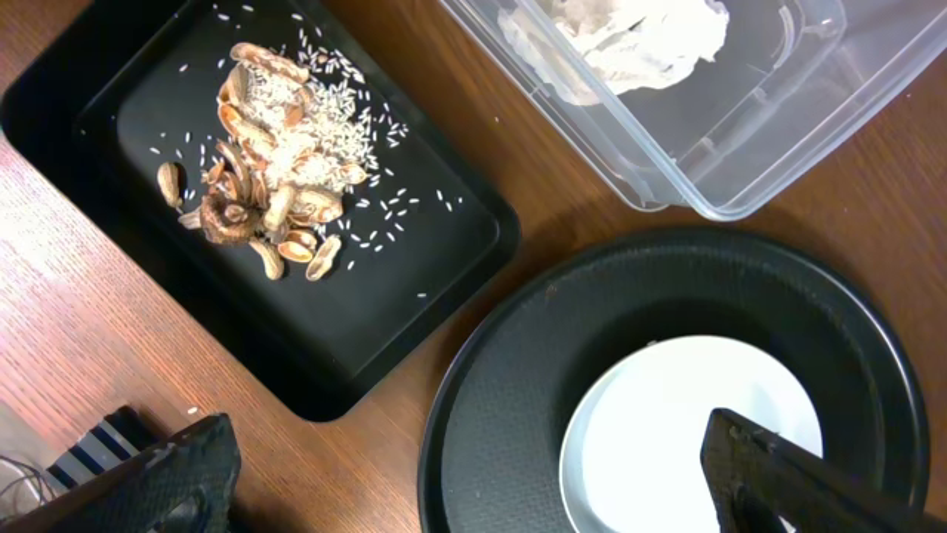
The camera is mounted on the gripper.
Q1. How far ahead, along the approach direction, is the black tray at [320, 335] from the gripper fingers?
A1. 20.9 centimeters

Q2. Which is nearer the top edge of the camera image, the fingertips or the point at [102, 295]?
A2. The point at [102, 295]

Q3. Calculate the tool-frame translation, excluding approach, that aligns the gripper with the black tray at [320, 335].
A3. Left: 10.8 centimeters, then down: 11.8 centimeters

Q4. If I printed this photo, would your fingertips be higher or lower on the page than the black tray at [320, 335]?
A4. Lower

